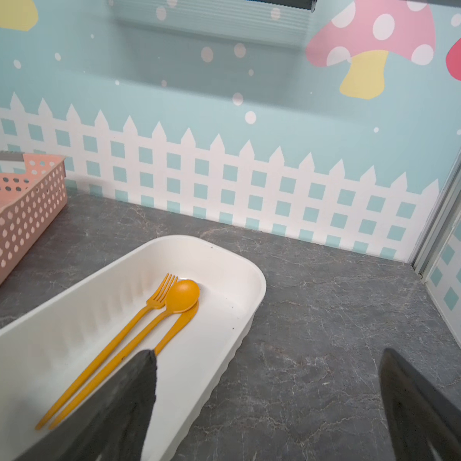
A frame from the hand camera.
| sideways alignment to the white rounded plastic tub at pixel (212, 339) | Left: 0.061 m. |
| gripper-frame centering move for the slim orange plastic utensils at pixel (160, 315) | Left: 0.124 m and down: 0.146 m. |
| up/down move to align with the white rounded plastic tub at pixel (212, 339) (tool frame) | Down: 0.163 m. |
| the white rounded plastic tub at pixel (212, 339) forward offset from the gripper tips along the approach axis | 0.148 m. |
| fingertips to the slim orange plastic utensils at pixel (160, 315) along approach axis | 0.166 m. |
